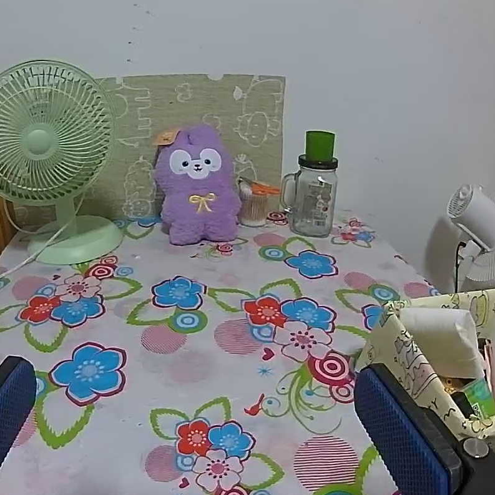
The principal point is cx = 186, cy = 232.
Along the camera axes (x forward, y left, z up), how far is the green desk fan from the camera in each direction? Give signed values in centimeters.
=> (48.9, 20.2, 13.5)
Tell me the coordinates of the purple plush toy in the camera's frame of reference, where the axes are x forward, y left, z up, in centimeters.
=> (65.2, -1.0, 10.8)
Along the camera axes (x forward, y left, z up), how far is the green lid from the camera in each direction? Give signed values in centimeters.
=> (62.7, -22.1, 17.9)
